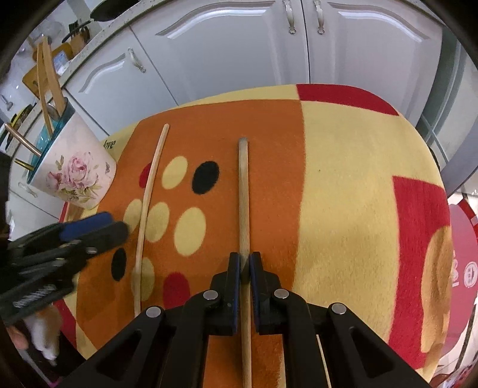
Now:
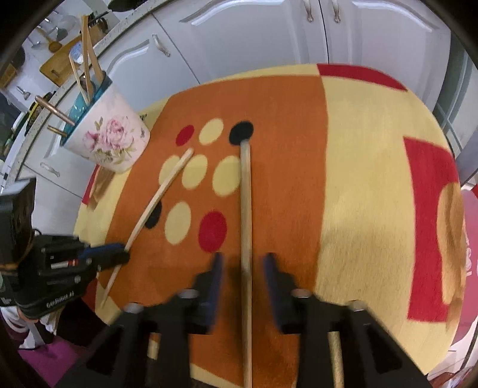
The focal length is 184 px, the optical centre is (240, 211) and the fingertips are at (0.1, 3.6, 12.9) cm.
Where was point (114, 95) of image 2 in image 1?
[75, 129]
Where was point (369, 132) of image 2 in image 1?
[352, 171]
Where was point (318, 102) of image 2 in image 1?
[296, 133]
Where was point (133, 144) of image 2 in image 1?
[97, 182]
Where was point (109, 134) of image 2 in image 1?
[71, 173]
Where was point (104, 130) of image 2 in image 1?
[66, 170]
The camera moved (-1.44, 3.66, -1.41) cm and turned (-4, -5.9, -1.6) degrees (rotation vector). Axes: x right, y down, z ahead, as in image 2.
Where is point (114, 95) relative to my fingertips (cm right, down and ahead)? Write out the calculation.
Same point in image 1: (75, 129)
Lens distortion: too large to triangulate
Estimated depth: about 15.9 cm
Right of the camera: about -16.4 cm
Down from the camera: about -15.0 cm
From the fingertips = (right, down, depth) - fingertips = (-16.4, -15.0, 15.9) - (0.1, 3.6, 12.9) = (-16.5, -18.6, 3.0) cm
If I closed now, would that point be between the fingertips? no
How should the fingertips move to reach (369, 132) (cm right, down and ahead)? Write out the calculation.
Same point in image 1: (352, 171)
Lens distortion: too large to triangulate
Estimated depth: about 13.2 cm
Right of the camera: about 12.3 cm
Down from the camera: about -7.7 cm
From the fingertips = (right, down, depth) - fingertips = (12.3, -7.7, 13.2) - (0.1, 3.6, 12.9) = (12.2, -11.3, 0.3) cm
If I closed now, would that point be between the fingertips? no
